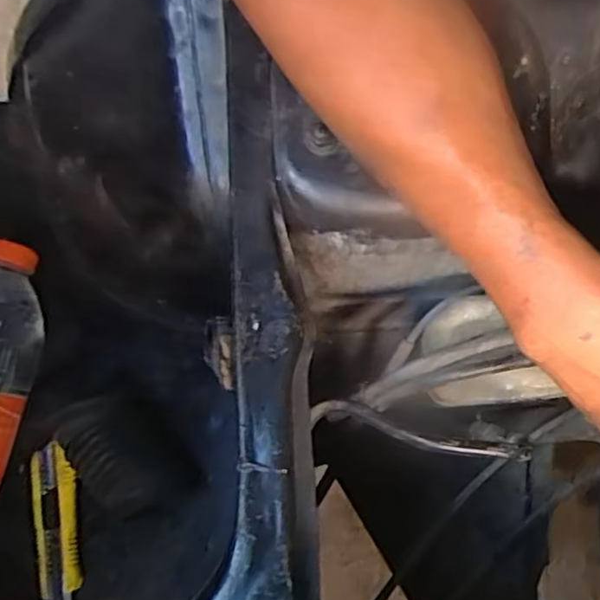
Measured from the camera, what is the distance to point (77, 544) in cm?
56.7

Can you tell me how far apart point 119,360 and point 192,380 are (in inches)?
3.15

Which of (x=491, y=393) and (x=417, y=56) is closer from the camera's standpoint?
(x=417, y=56)

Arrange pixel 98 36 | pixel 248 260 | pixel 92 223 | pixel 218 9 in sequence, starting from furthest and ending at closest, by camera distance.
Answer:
pixel 92 223 → pixel 98 36 → pixel 218 9 → pixel 248 260

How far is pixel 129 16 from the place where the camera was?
468 millimetres

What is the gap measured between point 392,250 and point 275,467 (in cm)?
16.2

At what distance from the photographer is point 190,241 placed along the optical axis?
49.5 cm

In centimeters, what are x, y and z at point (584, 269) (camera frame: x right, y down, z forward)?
(13.0, -1.4, 28.8)

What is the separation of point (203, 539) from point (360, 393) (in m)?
0.198

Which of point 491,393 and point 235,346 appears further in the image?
point 491,393

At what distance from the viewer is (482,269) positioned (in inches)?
12.33

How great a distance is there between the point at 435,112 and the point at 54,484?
1.444 feet

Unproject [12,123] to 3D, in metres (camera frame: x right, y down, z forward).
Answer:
(-0.246, -0.154, 0.677)

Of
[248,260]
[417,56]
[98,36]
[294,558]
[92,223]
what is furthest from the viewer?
[92,223]

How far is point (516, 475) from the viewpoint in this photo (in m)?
0.629

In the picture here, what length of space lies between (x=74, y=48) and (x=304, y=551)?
37.5 centimetres

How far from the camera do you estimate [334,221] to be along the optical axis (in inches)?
15.97

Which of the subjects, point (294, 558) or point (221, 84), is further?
point (221, 84)

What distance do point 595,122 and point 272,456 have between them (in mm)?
297

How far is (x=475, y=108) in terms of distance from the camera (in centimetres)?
30.9

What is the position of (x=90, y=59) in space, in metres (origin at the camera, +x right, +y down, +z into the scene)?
(-0.133, -0.159, 0.500)

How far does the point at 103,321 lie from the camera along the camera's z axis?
629 millimetres

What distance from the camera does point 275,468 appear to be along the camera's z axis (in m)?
0.355
